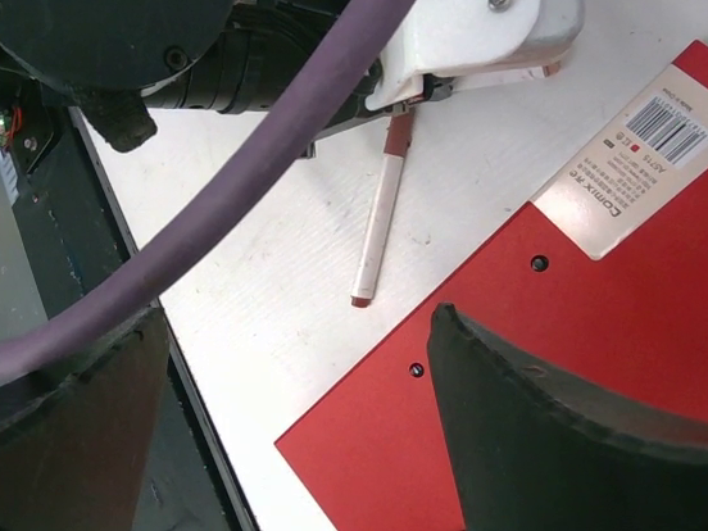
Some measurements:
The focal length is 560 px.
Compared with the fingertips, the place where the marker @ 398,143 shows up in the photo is higher.
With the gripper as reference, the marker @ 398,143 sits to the right.
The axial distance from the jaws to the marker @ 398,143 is 17.2 centimetres.
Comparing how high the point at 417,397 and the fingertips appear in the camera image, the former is lower.
